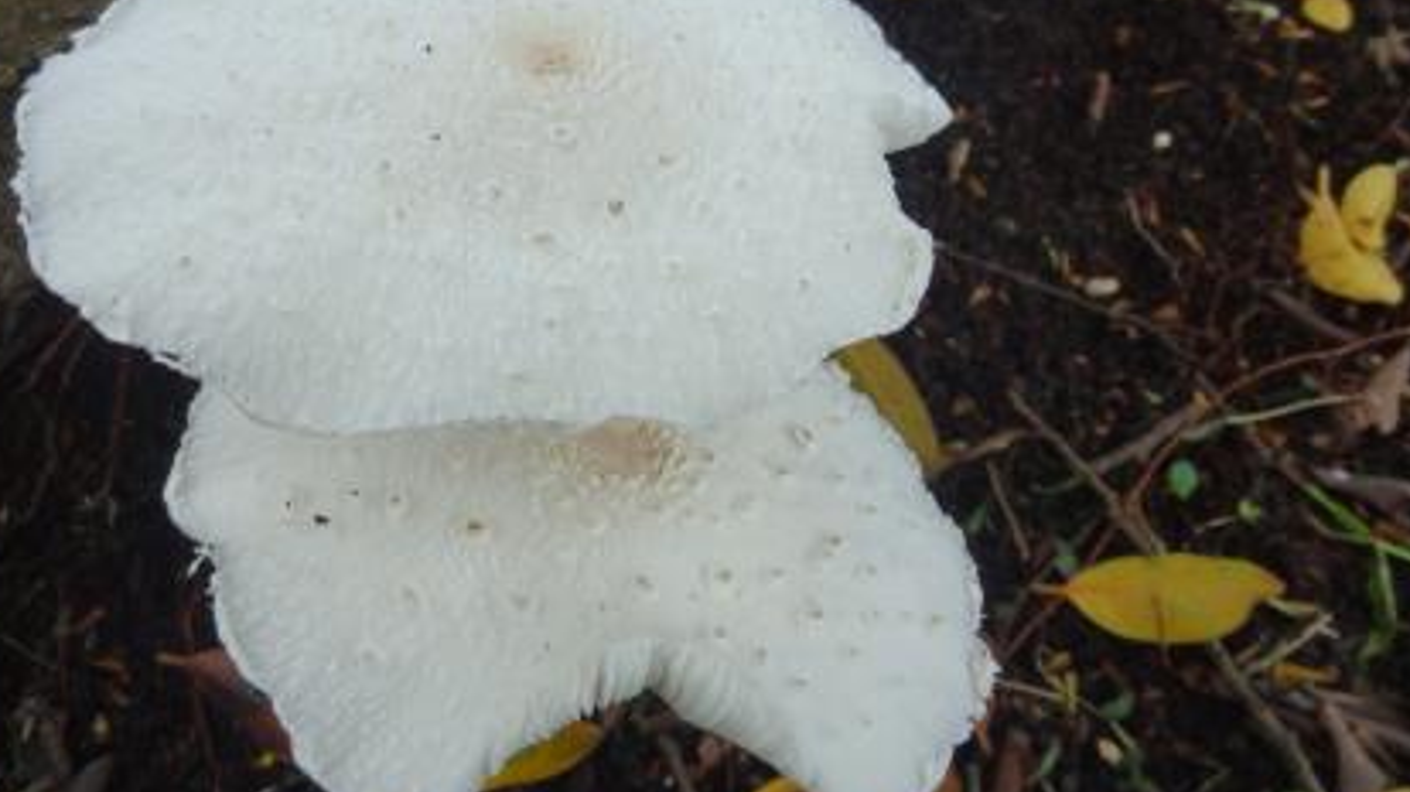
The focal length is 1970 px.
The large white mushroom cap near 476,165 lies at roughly 34 cm from the camera.
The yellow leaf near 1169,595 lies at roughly 47 cm from the camera.
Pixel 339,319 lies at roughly 33 cm from the camera.
